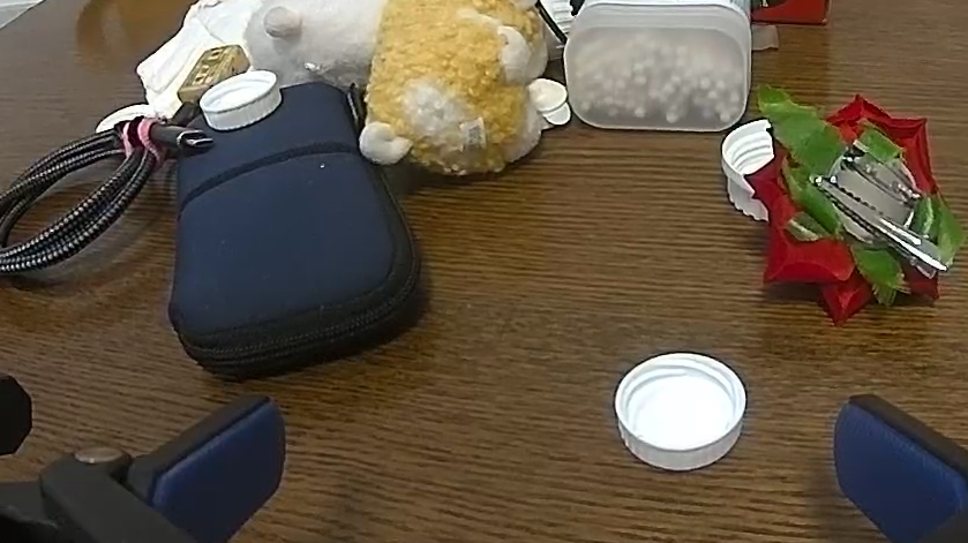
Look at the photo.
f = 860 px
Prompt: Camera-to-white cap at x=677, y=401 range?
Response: 20 cm

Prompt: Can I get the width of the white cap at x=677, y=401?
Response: 3 cm

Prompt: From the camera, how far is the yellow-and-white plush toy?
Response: 28 cm

